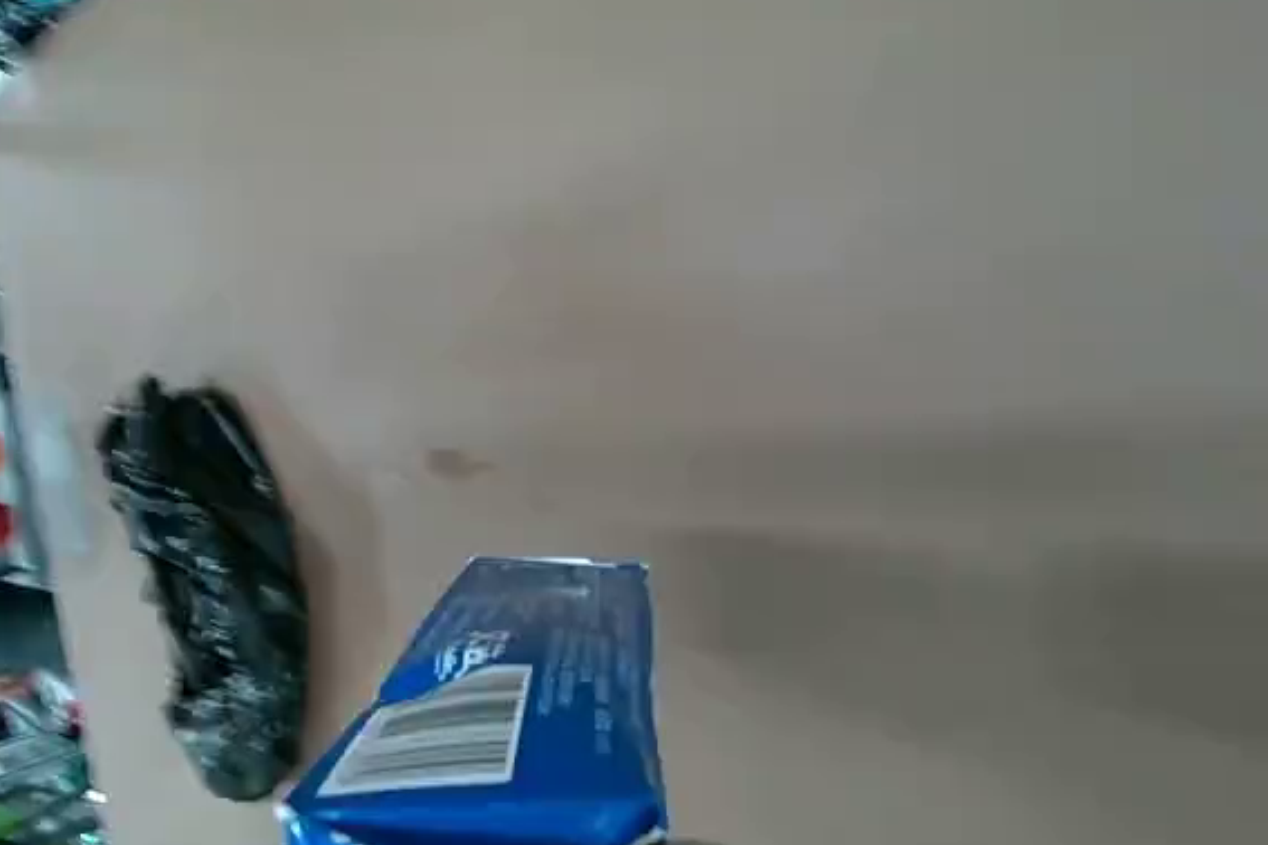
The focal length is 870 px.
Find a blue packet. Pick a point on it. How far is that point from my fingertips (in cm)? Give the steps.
Where the fingertips would meet: at (515, 792), depth ≈ 15.6 cm
Blue packet: at (477, 821), depth ≈ 9.6 cm
Ahead = object depth − fingertip depth = 9.6 − 15.6 = -6.0 cm
Right of the fingertips ≈ -0.1 cm
Down from the fingertips ≈ -1.8 cm
Straight-line distance = √(ahead² + right² + down²) = √((-6.0)² + (-0.1)² + (-1.8)²) = 6.3 cm
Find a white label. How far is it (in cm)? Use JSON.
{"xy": [452, 736], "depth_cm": 11.5}
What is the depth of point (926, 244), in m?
0.359
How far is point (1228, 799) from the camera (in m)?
0.319
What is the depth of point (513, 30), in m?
0.494
